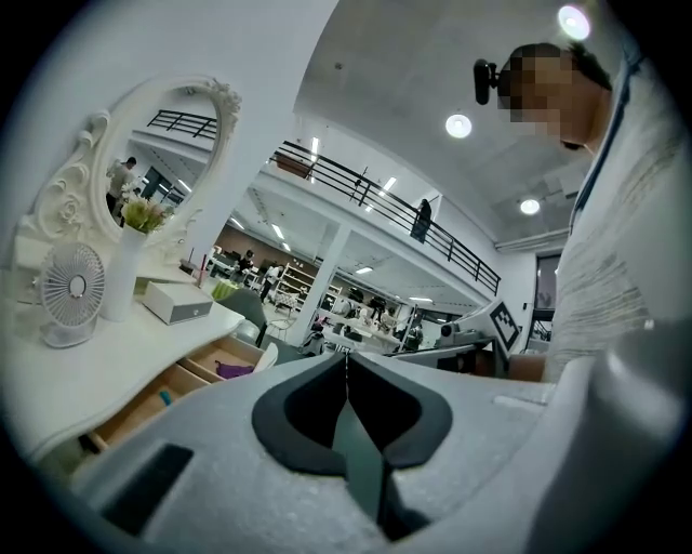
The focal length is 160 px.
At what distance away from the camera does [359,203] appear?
3.346m

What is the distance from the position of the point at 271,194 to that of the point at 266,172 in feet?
1.544

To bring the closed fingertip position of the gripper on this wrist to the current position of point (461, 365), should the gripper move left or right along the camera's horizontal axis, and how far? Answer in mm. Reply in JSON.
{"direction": "right", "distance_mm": 115}

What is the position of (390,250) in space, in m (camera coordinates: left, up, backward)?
(-0.929, 0.473, -3.319)

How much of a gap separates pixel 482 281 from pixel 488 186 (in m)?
2.849

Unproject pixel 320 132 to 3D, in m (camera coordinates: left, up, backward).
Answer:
(0.726, 3.998, -3.777)

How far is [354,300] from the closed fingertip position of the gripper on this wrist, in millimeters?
3263

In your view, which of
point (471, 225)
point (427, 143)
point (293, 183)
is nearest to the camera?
point (293, 183)

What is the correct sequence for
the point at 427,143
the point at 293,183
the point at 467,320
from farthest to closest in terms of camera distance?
the point at 427,143, the point at 293,183, the point at 467,320

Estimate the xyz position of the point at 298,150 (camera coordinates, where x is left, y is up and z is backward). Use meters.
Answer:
(1.093, 2.835, -3.199)

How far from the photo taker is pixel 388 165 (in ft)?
12.943

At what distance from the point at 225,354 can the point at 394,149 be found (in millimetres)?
4993

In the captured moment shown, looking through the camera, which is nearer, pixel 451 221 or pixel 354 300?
pixel 354 300

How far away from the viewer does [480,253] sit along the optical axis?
14.563ft

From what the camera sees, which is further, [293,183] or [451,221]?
[451,221]

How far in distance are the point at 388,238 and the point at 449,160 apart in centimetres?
283.8

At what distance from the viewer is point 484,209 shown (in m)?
4.067

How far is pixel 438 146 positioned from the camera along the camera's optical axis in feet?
10.298

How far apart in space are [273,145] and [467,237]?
5460 millimetres

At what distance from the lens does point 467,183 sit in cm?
363.9

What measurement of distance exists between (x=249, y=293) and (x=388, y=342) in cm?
227.9

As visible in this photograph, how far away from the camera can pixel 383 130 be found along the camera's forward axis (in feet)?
10.622

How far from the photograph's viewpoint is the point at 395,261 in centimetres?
373.3

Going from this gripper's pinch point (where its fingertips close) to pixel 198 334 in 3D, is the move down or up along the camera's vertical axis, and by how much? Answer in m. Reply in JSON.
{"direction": "down", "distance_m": 0.152}

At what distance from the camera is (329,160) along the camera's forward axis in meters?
3.266

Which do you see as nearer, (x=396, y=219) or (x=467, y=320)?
(x=467, y=320)

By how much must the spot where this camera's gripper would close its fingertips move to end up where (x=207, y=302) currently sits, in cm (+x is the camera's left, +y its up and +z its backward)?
(57.0, -6.5, -43.0)
